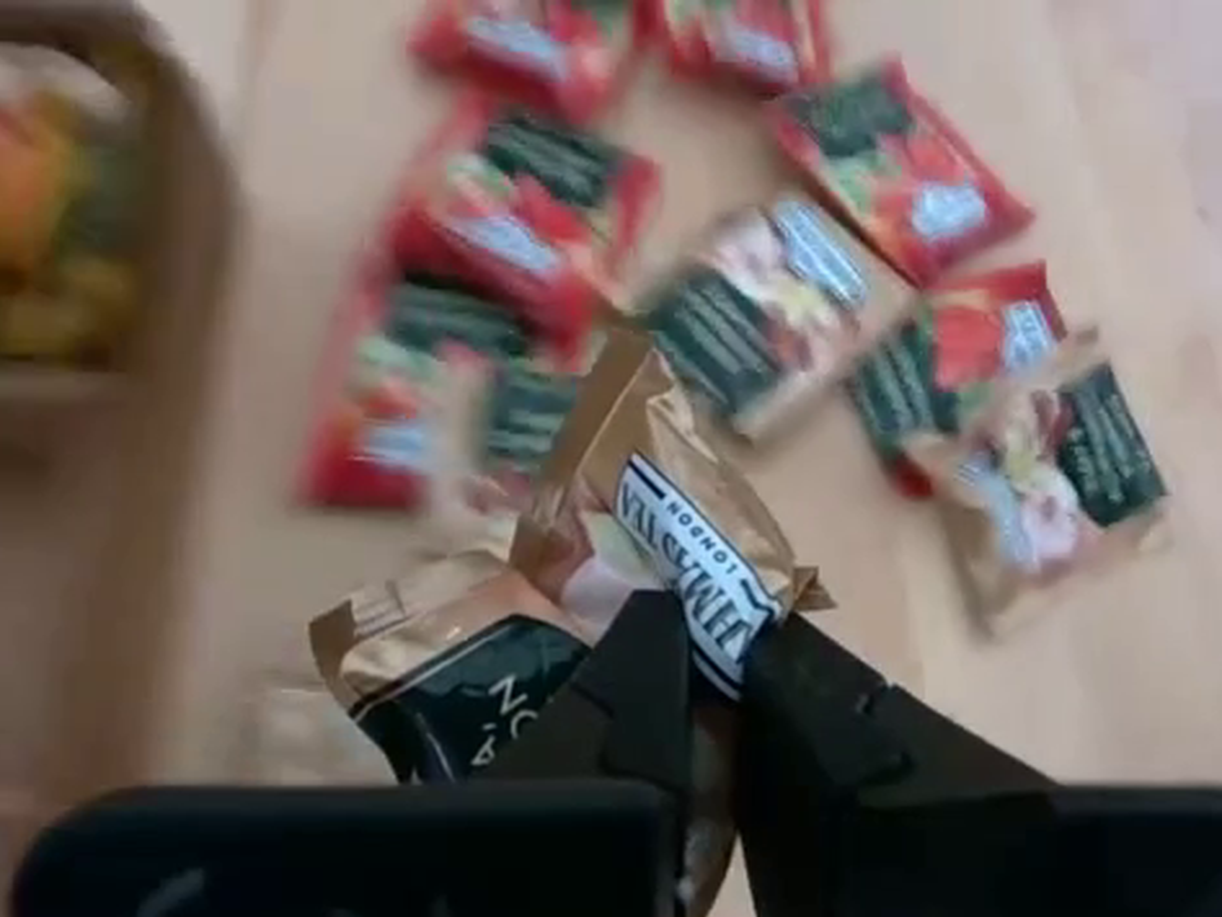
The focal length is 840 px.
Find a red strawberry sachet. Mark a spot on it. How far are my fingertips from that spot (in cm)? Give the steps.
Where the fingertips would meet: pixel (697, 611), depth ≈ 10.9 cm
Red strawberry sachet: pixel (879, 151), depth ≈ 26.8 cm
Forward = object depth - fingertip depth = 26.8 - 10.9 = 15.9 cm
Right of the fingertips ≈ 7.4 cm
Down from the fingertips ≈ -12.1 cm
Total distance = √(forward² + right² + down²) = √(15.9² + 7.4² + (-12.1)²) = 21.3 cm
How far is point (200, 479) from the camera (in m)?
0.202
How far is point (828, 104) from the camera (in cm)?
27.3
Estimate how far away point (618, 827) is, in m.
0.035
